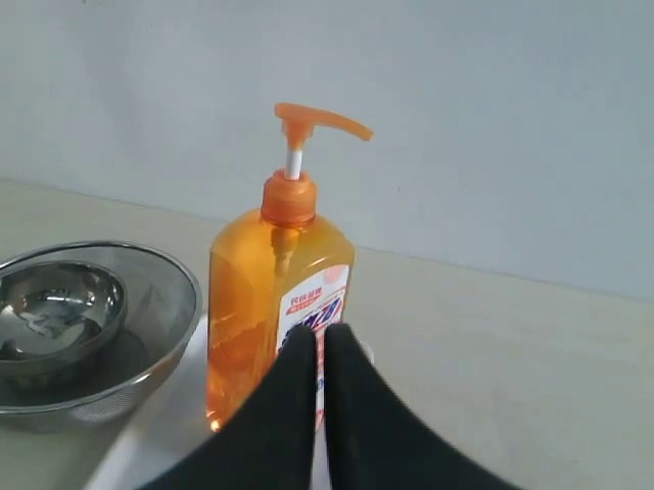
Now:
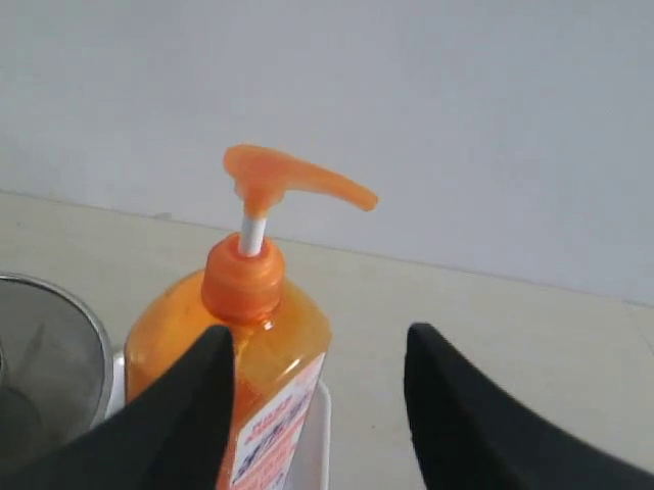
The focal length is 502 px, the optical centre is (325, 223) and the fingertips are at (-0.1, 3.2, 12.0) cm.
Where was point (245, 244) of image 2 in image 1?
[288, 171]
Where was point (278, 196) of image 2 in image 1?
[309, 132]
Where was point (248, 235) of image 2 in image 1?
[290, 163]
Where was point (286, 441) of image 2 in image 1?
[317, 333]
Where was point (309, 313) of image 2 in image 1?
[334, 233]
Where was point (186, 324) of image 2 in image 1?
[252, 232]
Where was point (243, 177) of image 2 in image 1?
[286, 118]
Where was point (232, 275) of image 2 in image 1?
[280, 191]
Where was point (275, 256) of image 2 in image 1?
[309, 184]
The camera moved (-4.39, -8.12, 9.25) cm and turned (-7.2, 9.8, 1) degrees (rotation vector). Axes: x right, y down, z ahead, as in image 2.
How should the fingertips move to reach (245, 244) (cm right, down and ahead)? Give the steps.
Match in image 1: (288, 171)
Lens distortion: small
Without the rotation = (288, 171) rotated by (7.2, -9.8, -1) degrees = (196, 105)
Shift in y = 105 - 244 = -139 px
Pixels from centre = 105 - 223 = -118 px
Depth = (focal length × move down - pixels from centre × move ahead) / shift = (502 × (-8.12) - (-118) × 9.25) / (-139) = (-4076.24 - (-1091.5)) / (-139) = -2984.74 / (-139) = 21.5 cm
Right of the camera = (x - centre x) × depth / focal length = (245 - 325) × 21.5 / 502 = -3.4 cm
Down from the camera = (y - centre y) × depth / focal length = (244 - 223) × 21.5 / 502 = 0.9 cm
Offset = (right, down, depth) - fingertips = (-3.4, 0.9, 21.5) - (-0.1, 3.2, 12.0) = (-3.3, -2.3, 9.5) cm
Is that point where the fingertips would close? no
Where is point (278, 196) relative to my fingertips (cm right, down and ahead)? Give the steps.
Match in image 1: (309, 132)
Lens distortion: small
Without the rotation = (309, 132) rotated by (7.2, -9.8, -1) degrees = (217, 63)
Shift in y = 63 - 196 = -133 px
Pixels from centre = 63 - 223 = -160 px
Depth = (focal length × move down - pixels from centre × move ahead) / shift = (502 × (-8.12) - (-160) × 9.25) / (-133) = (-4076.24 - (-1480)) / (-133) = -2596.24 / (-133) = 19.5 cm
Right of the camera = (x - centre x) × depth / focal length = (278 - 325) × 19.5 / 502 = -1.8 cm
Down from the camera = (y - centre y) × depth / focal length = (196 - 223) × 19.5 / 502 = -1.0 cm
Offset = (right, down, depth) - fingertips = (-1.8, -1.0, 19.5) - (-0.1, 3.2, 12.0) = (-1.7, -4.2, 7.5) cm
Is that point where the fingertips would close? no
